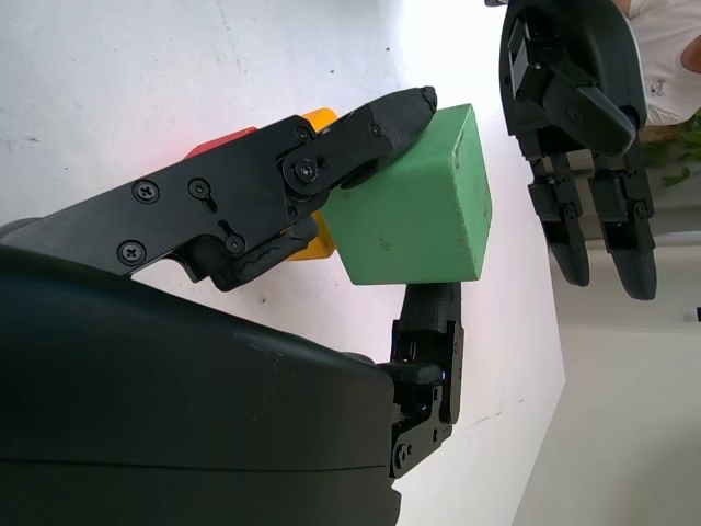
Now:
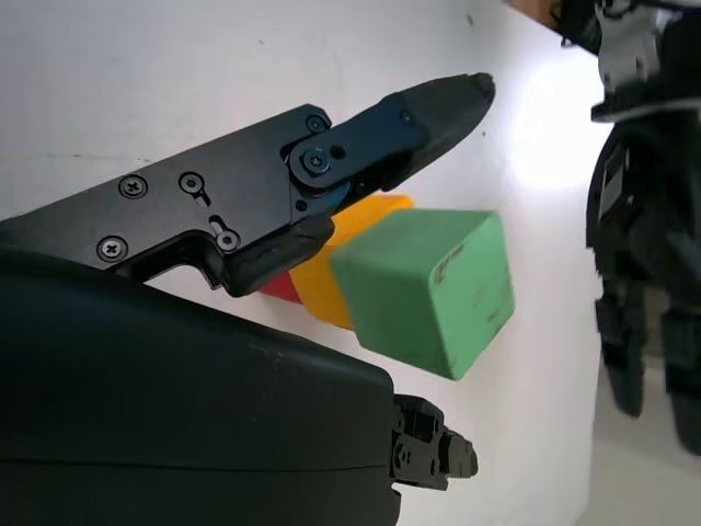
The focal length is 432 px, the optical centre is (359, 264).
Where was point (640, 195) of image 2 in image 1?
[545, 61]
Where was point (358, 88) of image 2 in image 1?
[244, 23]
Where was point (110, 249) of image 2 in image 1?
on the gripper
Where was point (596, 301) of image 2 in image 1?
[529, 186]
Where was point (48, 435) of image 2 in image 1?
on the gripper
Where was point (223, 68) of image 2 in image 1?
[83, 19]
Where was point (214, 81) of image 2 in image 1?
[76, 36]
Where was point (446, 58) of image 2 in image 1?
out of view
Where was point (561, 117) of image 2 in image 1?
[459, 26]
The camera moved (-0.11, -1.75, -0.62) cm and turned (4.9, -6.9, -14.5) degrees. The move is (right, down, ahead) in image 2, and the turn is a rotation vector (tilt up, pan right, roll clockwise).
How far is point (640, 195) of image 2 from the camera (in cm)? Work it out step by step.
In image 1: (545, 61)
Lens distortion: small
Without the rotation = (545, 61) rotated by (-4.9, 6.9, 14.5) degrees = (646, 153)
Disparity in y = 153 − 195 = -42 px
Pixels from centre = 153 − 264 = -111 px
Depth = (focal length × move down − pixels from centre × move ahead) / disparity = (432 × (-1.75) − (-111) × (-0.62)) / (-42) = (-756 − 68.82) / (-42) = -824.82 / (-42) = 19.6 cm
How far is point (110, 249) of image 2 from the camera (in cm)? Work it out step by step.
In image 1: it moves with the camera, so can't triangulate
Depth by eye ≈ 6.8 cm
